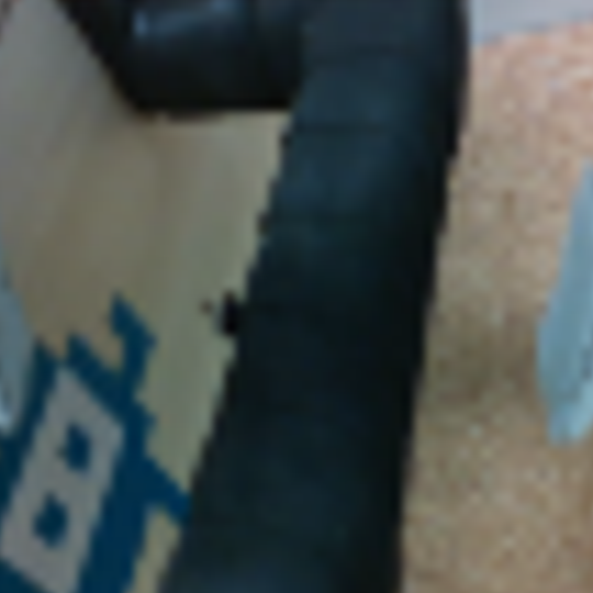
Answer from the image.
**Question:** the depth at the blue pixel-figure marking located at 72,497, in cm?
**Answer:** 22.2 centimeters

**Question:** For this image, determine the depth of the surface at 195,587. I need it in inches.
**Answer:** 5.8 inches

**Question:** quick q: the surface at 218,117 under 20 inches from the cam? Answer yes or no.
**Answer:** yes

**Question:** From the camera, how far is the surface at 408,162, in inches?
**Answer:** 7.3 inches

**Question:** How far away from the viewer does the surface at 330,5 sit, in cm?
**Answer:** 21.1 centimeters

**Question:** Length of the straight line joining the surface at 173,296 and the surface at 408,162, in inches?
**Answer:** 3.6 inches

